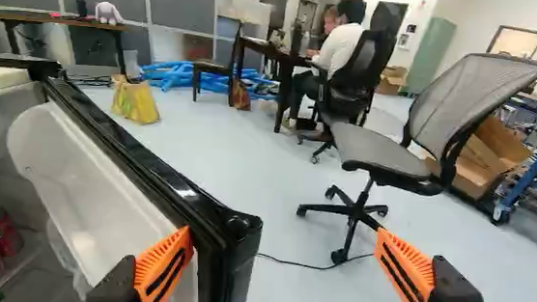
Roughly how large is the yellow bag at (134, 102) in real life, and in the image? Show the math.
Physical span ≈ 32.8 cm
Edges: (134, 121), (136, 83)
Span in pixels = √((136 - 134)² + (121 - 83)²) = 38 px
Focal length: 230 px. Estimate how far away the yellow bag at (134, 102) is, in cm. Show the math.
Depth = focal length × physical span / span in pixels = 230 × 32.8 / 38 = 198.5 cm
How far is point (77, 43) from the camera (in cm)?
247.7
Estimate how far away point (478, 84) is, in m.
0.96
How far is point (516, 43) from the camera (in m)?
4.51
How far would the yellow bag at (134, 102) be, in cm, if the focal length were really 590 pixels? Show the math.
Depth = focal length × physical span / span in pixels = 590 × 32.8 / 38 = 509.3 cm
